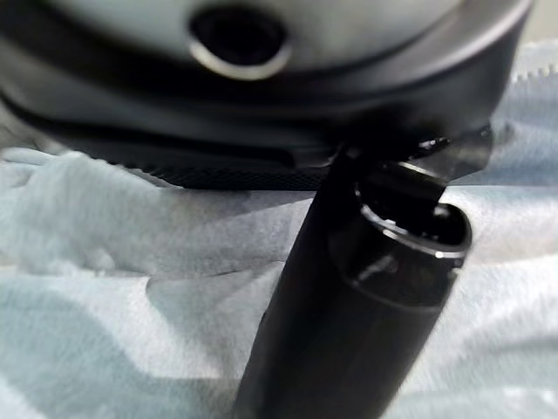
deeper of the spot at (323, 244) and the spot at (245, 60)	The spot at (323, 244)
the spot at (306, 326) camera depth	0.078 m
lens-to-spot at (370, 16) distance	0.042 m
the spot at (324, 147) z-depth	0.066 m
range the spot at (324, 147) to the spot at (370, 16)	0.028 m
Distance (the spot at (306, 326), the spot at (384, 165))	0.050 m
